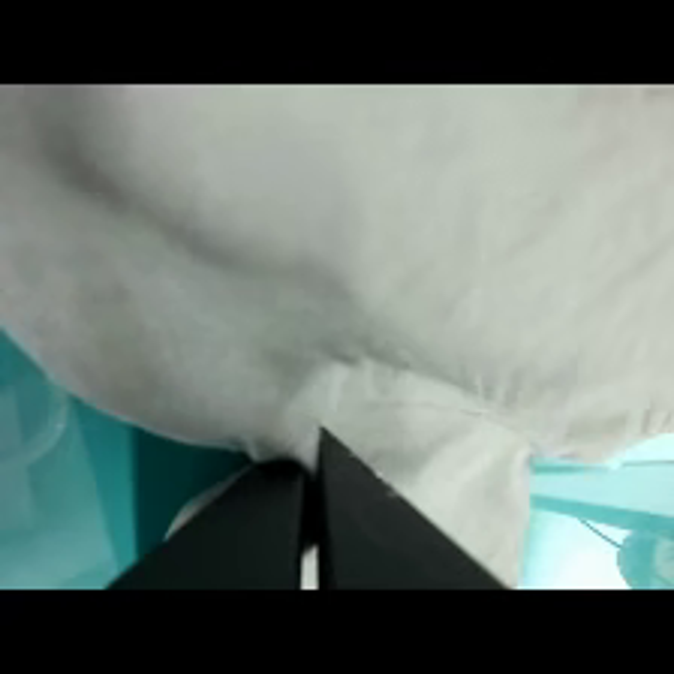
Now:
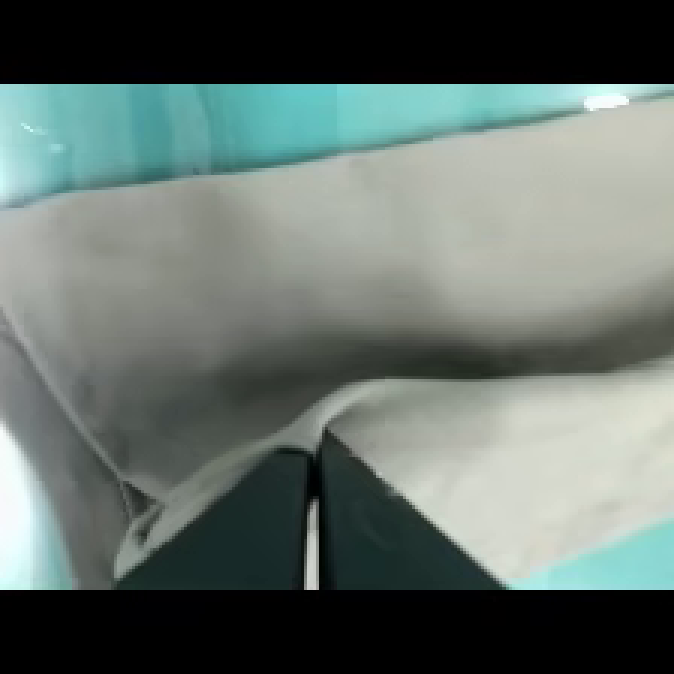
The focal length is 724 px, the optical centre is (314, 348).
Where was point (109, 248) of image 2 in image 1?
out of view
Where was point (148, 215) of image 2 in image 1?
out of view
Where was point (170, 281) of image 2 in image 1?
out of view
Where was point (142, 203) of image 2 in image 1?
out of view
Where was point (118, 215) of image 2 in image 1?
out of view
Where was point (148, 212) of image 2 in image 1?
out of view
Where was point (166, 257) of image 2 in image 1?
out of view
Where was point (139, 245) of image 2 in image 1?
out of view
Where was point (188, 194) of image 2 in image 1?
out of view
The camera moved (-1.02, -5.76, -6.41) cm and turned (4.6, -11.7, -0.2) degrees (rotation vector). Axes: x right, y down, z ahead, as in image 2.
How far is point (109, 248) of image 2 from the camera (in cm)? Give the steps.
Same point in image 1: out of view, so can't triangulate
Depth ~ 17.7 cm
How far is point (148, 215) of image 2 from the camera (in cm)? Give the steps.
Same point in image 1: out of view, so can't triangulate
Depth ~ 17.5 cm
